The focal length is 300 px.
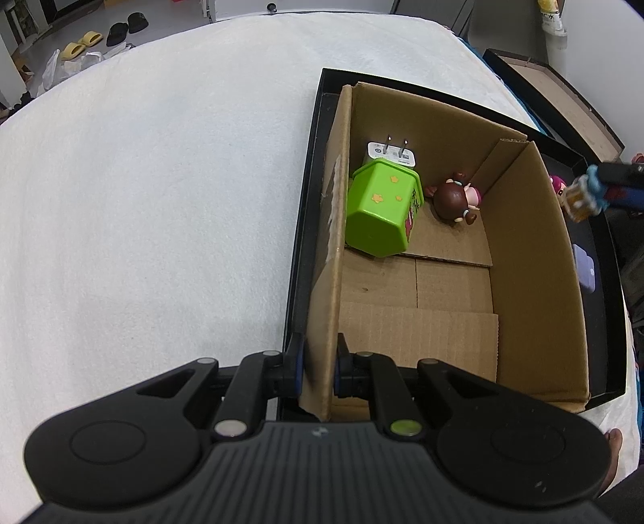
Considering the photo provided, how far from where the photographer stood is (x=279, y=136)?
0.258 meters

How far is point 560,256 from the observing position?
0.142 meters

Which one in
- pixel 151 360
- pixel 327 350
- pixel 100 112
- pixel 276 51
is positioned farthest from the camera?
pixel 276 51

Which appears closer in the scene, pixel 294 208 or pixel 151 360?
pixel 151 360

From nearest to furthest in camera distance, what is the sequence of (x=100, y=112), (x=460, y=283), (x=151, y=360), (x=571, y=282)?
(x=571, y=282) < (x=151, y=360) < (x=460, y=283) < (x=100, y=112)

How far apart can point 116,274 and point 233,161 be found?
0.445 ft

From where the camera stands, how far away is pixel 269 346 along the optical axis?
196 millimetres

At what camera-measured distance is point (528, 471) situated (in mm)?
39

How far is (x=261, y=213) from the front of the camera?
0.229 metres

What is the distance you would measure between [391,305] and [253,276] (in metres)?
0.099

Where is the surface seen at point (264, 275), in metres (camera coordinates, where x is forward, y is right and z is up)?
(0.212, -0.039, -0.004)

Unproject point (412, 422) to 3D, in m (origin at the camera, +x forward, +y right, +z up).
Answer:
(0.060, 0.021, -0.035)

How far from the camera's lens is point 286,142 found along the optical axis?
0.840 ft

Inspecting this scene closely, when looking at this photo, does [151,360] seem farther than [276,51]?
No

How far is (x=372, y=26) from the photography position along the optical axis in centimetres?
36.6

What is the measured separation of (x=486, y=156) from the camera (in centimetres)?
19.5

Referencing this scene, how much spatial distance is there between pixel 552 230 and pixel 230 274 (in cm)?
22.4

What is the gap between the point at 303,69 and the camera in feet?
0.985

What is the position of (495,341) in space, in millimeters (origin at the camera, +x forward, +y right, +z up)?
(199, 137, -55)

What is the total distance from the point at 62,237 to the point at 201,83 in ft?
0.731

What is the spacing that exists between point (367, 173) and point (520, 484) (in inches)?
7.19

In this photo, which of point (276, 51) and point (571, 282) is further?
point (276, 51)

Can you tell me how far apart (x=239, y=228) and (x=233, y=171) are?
5.5cm
